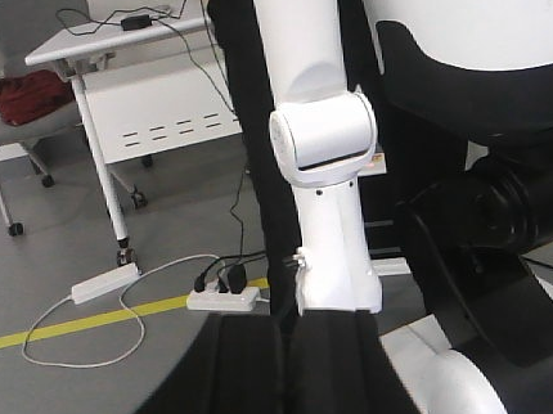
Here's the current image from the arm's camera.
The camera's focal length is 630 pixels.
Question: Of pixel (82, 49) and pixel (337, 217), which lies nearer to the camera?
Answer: pixel (337, 217)

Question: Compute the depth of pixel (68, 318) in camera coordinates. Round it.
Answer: 2.1 metres

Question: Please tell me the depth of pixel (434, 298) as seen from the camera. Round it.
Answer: 0.8 metres

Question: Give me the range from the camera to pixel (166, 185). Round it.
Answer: 3.0 metres

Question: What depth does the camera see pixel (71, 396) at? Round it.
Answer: 1.8 metres

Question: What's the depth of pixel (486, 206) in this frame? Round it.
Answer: 0.7 metres

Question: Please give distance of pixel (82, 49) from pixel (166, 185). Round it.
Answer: 1.0 metres

